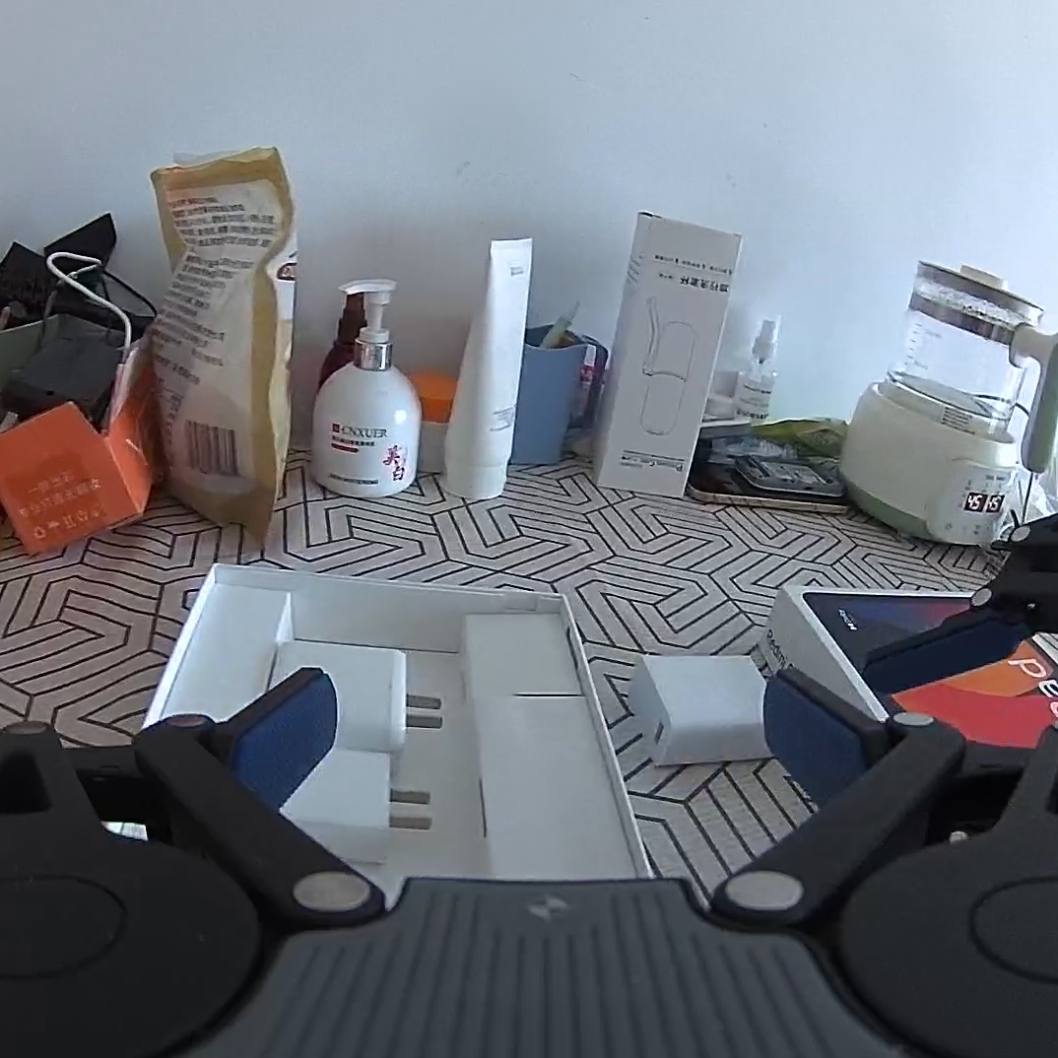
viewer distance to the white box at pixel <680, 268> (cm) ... 51
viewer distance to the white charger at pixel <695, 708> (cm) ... 31
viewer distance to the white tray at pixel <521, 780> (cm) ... 25
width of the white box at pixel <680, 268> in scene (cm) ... 8
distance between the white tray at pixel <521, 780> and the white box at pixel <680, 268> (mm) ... 390
